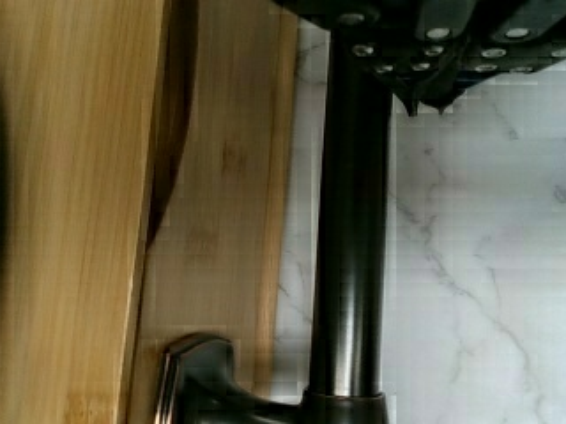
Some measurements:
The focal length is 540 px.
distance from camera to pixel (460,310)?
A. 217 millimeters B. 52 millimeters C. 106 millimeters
A. 217 millimeters
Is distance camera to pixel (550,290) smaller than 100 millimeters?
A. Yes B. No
B. No
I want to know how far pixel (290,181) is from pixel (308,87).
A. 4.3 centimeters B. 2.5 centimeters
A. 4.3 centimeters
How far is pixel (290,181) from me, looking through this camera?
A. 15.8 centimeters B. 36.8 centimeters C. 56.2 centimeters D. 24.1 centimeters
D. 24.1 centimeters
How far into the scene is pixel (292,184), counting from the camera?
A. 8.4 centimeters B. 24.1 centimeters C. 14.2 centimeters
B. 24.1 centimeters
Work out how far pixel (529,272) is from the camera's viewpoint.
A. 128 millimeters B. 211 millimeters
B. 211 millimeters
